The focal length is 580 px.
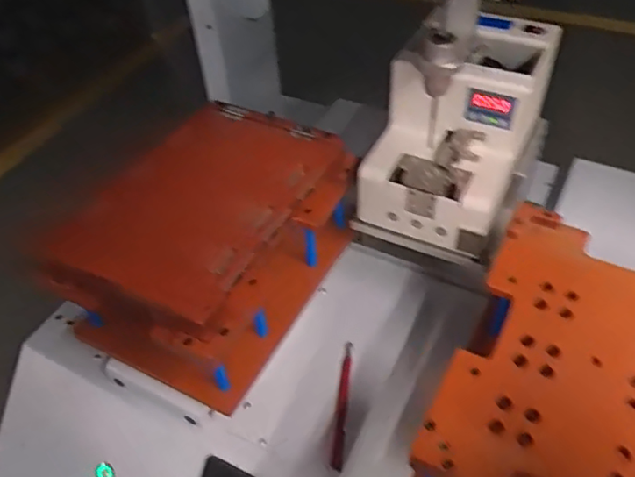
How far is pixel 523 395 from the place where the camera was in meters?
0.427

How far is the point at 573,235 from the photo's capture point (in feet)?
1.721

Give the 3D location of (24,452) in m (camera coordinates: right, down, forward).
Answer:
(-0.305, 0.222, 0.602)

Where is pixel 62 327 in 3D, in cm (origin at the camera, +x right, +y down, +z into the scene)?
(-28.4, 9.9, 64.7)

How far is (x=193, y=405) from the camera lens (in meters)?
0.551

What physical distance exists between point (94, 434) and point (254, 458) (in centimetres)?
18.0

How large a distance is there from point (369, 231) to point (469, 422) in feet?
0.804

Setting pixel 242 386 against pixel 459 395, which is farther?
pixel 242 386

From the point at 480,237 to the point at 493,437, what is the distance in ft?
0.645

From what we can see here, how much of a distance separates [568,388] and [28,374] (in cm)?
53.2

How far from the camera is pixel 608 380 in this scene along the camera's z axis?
1.414 ft

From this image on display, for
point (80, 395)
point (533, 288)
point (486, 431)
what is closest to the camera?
point (486, 431)

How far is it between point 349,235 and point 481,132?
0.186m

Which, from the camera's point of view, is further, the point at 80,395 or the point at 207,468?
the point at 80,395

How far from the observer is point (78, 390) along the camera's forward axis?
603mm

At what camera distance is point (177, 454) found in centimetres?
56.4

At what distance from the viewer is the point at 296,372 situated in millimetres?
589

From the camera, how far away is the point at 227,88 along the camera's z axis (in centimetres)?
84.5

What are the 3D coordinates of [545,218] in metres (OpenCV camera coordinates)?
(0.209, -0.018, 0.531)

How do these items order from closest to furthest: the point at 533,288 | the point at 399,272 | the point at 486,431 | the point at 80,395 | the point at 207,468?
the point at 486,431, the point at 533,288, the point at 207,468, the point at 80,395, the point at 399,272

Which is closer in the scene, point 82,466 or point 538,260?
point 538,260

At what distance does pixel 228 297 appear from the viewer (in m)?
0.482

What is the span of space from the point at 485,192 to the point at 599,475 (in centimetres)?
24.5
